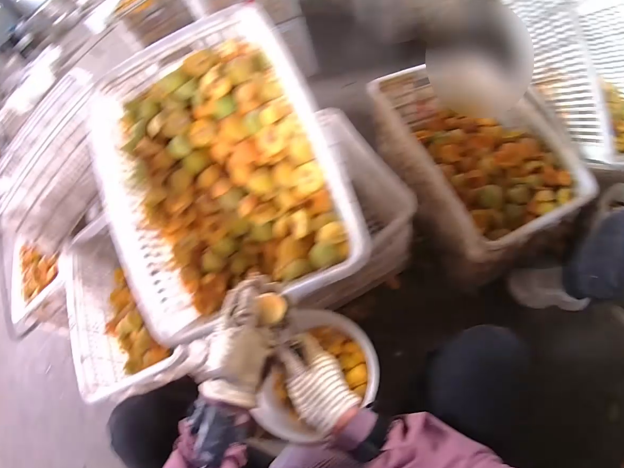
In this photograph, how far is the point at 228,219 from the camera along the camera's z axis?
0.600m

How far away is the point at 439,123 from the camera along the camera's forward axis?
0.880 metres

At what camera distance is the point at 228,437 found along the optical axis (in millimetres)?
294

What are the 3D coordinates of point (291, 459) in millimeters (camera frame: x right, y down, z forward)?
(-32, 361, 434)

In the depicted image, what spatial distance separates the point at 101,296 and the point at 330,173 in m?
0.785

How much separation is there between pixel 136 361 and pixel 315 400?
0.690 meters

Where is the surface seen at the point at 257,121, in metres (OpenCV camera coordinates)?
(-0.091, -0.192, 0.525)

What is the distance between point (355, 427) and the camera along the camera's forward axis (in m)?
0.315

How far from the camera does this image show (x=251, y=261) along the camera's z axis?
0.635 metres

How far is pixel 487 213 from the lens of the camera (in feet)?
2.074

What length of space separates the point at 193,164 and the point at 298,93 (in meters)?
0.236

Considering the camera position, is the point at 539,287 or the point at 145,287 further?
the point at 539,287

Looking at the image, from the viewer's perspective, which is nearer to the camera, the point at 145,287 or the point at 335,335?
the point at 145,287

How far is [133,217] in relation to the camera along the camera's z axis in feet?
1.684

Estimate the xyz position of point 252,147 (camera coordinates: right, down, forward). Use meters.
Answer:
(-0.103, -0.154, 0.554)

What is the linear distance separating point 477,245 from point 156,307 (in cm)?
58.1

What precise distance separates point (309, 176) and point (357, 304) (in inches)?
15.20

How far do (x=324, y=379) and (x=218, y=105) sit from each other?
481 millimetres

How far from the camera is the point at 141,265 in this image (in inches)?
19.05

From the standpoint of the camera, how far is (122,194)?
500mm
